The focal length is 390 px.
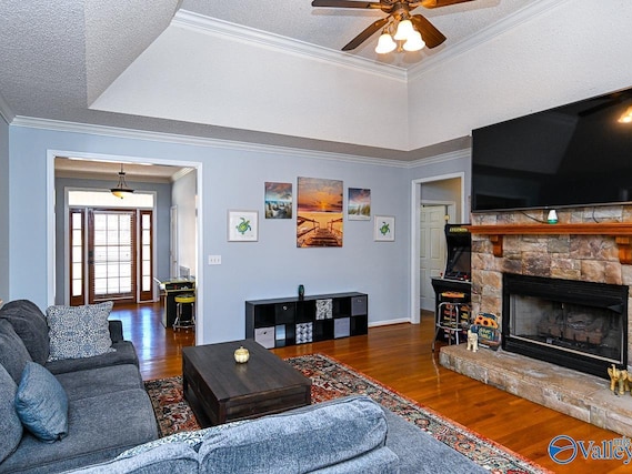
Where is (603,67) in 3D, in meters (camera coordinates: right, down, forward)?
(2.47, -1.46, 3.49)

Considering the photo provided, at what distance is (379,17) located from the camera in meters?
4.13

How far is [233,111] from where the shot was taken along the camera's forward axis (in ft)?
14.2

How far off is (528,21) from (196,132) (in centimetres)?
369

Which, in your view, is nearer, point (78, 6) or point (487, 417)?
point (78, 6)

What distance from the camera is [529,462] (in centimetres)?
248

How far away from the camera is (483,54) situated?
4527 mm

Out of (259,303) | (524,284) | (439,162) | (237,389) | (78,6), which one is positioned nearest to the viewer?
(78,6)

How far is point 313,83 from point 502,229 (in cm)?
275

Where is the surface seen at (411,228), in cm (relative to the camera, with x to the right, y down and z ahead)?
(155, -14, 648)

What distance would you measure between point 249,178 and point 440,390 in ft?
11.0

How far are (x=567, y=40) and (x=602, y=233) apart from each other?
185 centimetres

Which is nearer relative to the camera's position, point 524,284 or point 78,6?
point 78,6

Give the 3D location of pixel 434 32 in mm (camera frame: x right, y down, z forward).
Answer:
(923, -1593, 3109)

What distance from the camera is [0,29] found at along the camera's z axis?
2193mm

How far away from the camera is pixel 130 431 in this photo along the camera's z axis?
1863mm

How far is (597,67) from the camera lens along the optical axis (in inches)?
139

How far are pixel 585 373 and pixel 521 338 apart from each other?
688 millimetres

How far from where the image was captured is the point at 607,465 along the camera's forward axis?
2.51 metres

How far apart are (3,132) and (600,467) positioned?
5.54 m

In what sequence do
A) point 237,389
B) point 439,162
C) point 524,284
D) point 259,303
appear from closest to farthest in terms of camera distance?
point 237,389, point 524,284, point 259,303, point 439,162

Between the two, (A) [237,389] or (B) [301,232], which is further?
(B) [301,232]

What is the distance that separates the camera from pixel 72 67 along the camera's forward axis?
9.10 ft
